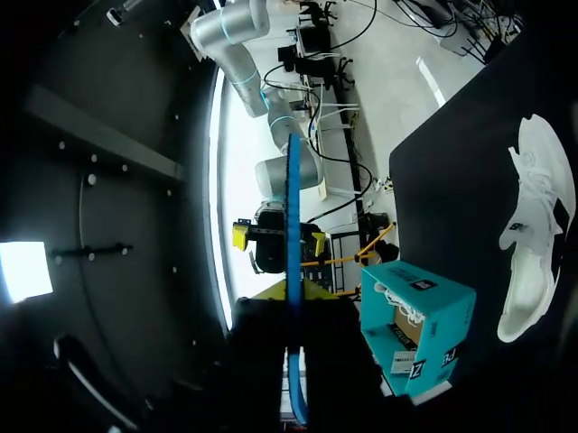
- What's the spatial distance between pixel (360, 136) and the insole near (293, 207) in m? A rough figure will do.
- 3.1 m
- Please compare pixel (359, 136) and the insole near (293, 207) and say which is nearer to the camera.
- the insole near (293, 207)
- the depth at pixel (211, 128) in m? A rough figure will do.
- 3.0 m
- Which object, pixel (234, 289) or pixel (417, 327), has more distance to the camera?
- pixel (234, 289)
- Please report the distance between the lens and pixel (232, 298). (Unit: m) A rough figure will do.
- 3.1 m
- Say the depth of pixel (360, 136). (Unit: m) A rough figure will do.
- 2.7 m
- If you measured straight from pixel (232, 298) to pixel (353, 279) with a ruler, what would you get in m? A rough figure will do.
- 2.2 m
